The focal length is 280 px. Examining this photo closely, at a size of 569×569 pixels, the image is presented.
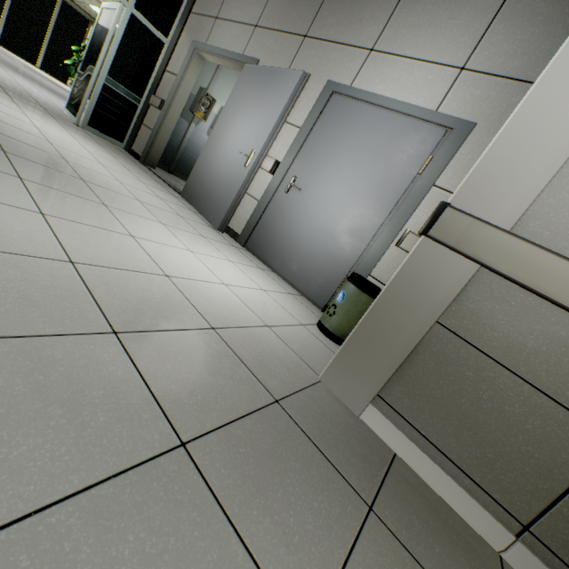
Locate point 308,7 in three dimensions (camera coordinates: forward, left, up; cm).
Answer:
(358, -31, 348)

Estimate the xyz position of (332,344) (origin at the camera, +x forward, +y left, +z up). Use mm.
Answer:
(2316, -387, -489)

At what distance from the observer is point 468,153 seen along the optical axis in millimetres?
2510

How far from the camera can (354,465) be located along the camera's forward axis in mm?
1159

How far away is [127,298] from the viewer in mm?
1295

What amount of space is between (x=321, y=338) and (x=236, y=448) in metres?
1.46

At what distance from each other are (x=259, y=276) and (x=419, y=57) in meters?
2.68

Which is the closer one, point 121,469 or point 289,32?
point 121,469

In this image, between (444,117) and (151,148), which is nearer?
(444,117)

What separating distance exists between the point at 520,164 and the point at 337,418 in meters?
1.44

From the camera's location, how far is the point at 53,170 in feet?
7.36

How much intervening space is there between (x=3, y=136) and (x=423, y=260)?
3244 mm

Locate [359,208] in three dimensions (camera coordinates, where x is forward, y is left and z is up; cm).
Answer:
(295, -78, 79)

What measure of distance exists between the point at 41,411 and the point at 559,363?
177 cm

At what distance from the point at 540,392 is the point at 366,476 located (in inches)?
31.5

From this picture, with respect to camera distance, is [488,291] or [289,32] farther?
[289,32]

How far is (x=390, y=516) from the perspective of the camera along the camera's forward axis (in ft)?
3.36

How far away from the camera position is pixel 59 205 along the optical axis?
174 centimetres

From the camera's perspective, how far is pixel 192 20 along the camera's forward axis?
483 cm

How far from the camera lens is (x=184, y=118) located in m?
5.85

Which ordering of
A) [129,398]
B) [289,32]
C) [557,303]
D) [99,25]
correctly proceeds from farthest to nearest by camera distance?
[99,25]
[289,32]
[557,303]
[129,398]

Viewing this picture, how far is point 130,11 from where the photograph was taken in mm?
4496

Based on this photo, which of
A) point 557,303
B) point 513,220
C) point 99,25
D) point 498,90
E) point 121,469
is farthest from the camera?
point 99,25
